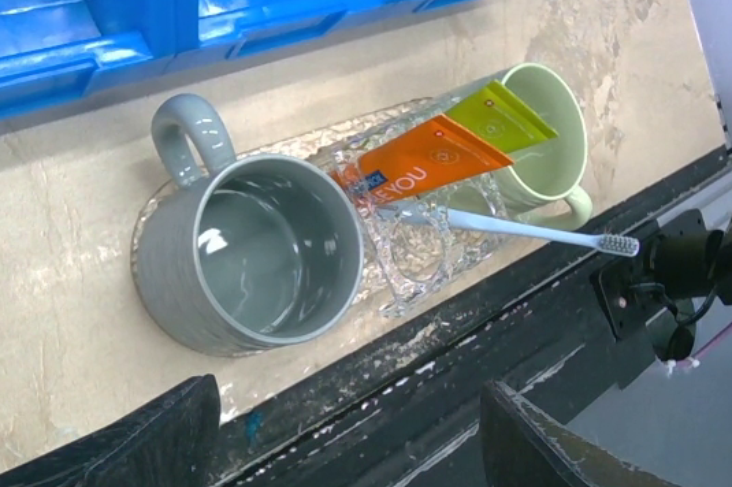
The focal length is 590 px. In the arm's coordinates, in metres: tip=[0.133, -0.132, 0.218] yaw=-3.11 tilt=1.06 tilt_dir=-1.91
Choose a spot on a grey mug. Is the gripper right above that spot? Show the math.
Grey mug: at (251, 237)
Spot straight below the gripper: (154, 371)
Error right in the image ≈ 0.050 m
Error up in the image ≈ 0.079 m
Image right, in the arm's axes = (cos(yaw), sin(yaw)) = (cos(-3.11), sin(-3.11)) = (-1.000, -0.032)
Image up, in the arm's axes = (-sin(yaw), cos(yaw)) = (0.032, -1.000)
Move = error right · image right + error up · image up = 0.050 · (-1.000, -0.032) + 0.079 · (0.032, -1.000) = (-0.047, -0.081) m
New position = tip + move = (0.133, -0.132) + (-0.047, -0.081) = (0.086, -0.213) m
Distance to move = √((-0.047)² + (-0.081)²) = 0.094 m
Lined up (within 0.02 m)? 0.094 ≥ 0.02, so no
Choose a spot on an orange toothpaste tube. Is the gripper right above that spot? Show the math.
Orange toothpaste tube: at (439, 153)
Spot straight below the gripper: (154, 371)
Error right in the image ≈ 0.094 m
Error up in the image ≈ 0.104 m
Image right, in the arm's axes = (cos(yaw), sin(yaw)) = (cos(-3.11), sin(-3.11)) = (-1.000, -0.032)
Image up, in the arm's axes = (-sin(yaw), cos(yaw)) = (0.032, -1.000)
Move = error right · image right + error up · image up = 0.094 · (-1.000, -0.032) + 0.104 · (0.032, -1.000) = (-0.091, -0.107) m
New position = tip + move = (0.133, -0.132) + (-0.091, -0.107) = (0.042, -0.239) m
Distance to move = √((-0.091)² + (-0.107)²) = 0.140 m
Lined up (within 0.02 m)? 0.140 ≥ 0.02, so no
